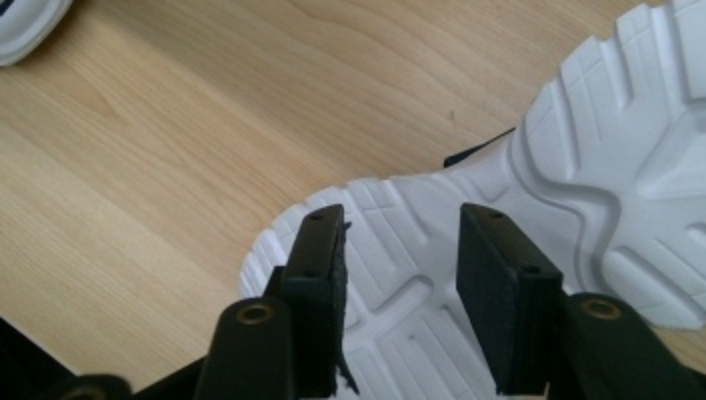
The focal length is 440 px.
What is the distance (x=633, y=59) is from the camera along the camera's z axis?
11.3 centimetres

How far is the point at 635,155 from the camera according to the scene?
115 millimetres

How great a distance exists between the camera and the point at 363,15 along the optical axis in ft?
0.788

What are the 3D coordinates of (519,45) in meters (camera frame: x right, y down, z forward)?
(0.089, -0.083, 0.230)

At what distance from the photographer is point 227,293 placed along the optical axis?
22.5 centimetres

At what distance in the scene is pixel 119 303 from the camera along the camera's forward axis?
0.229 m

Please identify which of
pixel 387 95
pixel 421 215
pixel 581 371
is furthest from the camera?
pixel 387 95

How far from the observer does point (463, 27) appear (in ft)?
0.768

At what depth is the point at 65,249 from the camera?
0.236 metres

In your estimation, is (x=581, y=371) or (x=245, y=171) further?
(x=245, y=171)

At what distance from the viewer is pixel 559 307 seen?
0.230ft

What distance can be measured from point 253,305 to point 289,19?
0.210 metres

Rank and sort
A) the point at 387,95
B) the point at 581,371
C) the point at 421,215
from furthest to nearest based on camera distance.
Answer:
the point at 387,95 → the point at 421,215 → the point at 581,371

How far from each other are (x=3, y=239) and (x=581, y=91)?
0.286m

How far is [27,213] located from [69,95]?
69 mm

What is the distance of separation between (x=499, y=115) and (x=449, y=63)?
0.039 meters

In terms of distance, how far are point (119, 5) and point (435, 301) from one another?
0.803 ft

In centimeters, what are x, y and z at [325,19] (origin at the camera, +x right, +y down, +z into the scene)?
(-1.5, -10.0, 24.2)

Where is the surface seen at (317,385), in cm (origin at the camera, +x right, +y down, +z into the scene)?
(-0.6, 3.3, 7.6)

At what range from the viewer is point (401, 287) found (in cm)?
14.7

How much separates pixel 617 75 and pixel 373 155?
130mm

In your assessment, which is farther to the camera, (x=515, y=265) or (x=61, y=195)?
(x=61, y=195)

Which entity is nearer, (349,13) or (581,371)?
(581,371)
